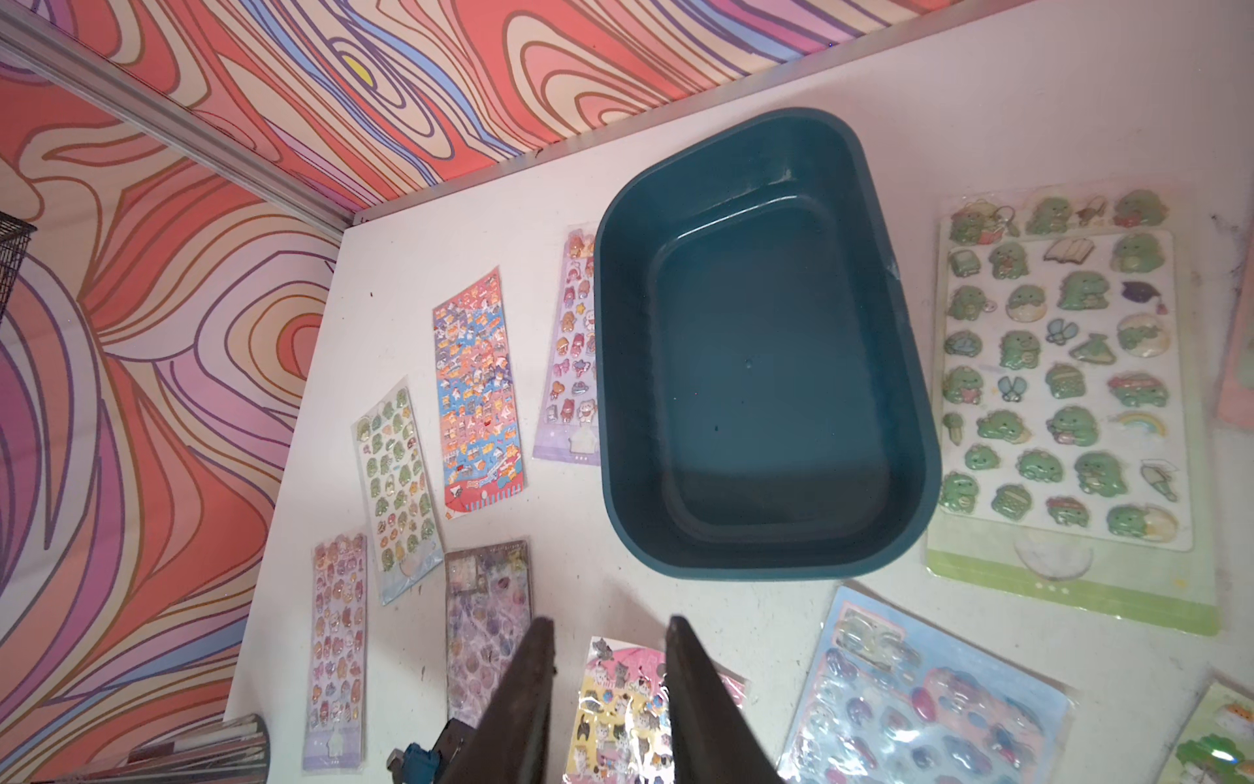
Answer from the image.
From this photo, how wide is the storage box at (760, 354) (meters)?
0.174 m
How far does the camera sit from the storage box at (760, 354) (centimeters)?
30.3 cm
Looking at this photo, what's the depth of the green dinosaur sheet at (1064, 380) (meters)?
0.222 m
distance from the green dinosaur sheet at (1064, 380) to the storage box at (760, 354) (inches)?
6.0 in
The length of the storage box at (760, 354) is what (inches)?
10.2 in
